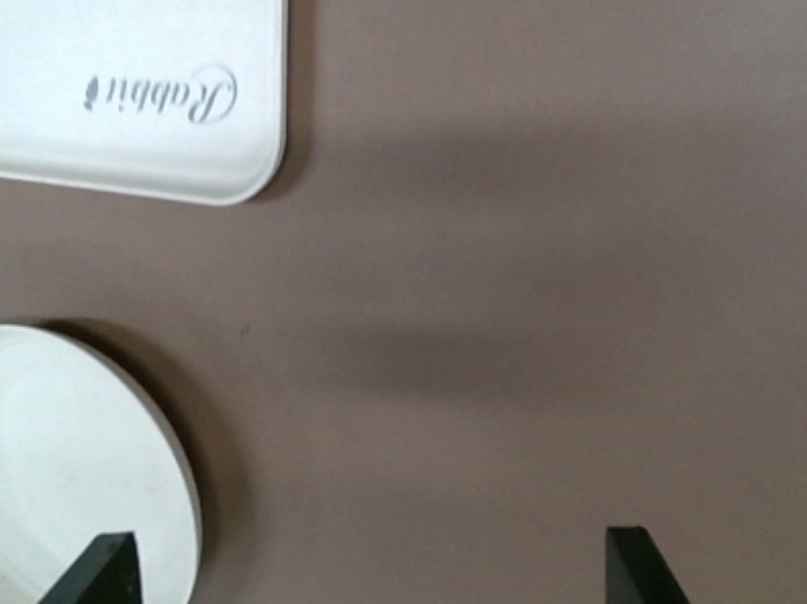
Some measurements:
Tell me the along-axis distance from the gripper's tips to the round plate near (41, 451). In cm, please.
28.1 centimetres or so.

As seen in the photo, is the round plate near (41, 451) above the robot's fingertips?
Yes.

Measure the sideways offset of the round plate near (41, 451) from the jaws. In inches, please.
8.1 inches left.

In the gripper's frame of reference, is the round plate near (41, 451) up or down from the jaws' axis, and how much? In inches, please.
Go 3.4 inches down.

